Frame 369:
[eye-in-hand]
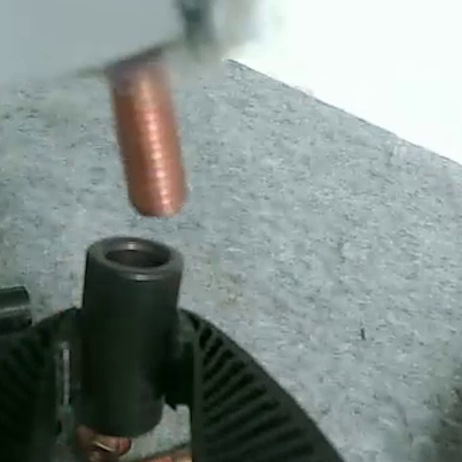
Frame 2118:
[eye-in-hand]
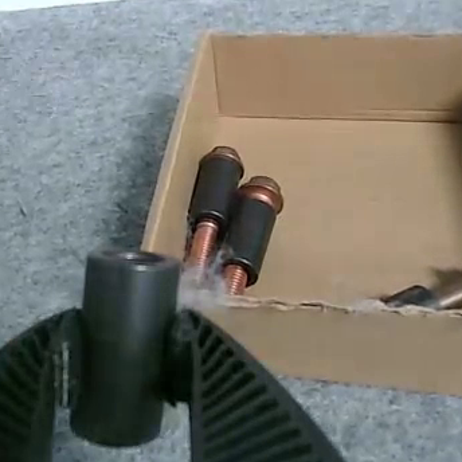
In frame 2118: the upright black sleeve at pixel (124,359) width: 0.02 m
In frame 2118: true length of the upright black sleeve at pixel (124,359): 0.04 m
